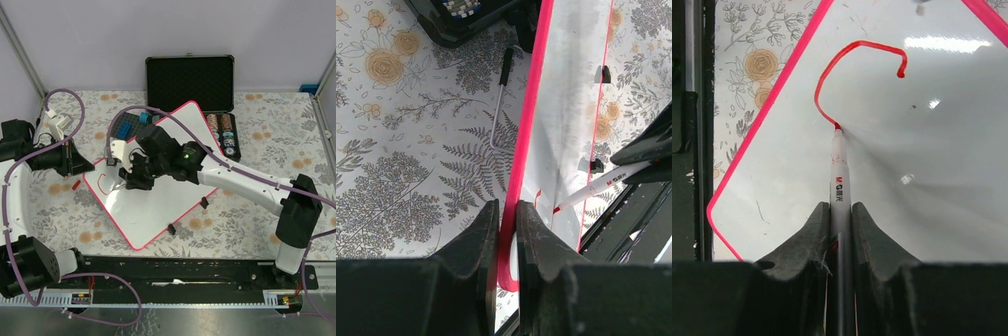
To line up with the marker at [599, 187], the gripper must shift right.
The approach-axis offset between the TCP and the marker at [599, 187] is 0.048 m.
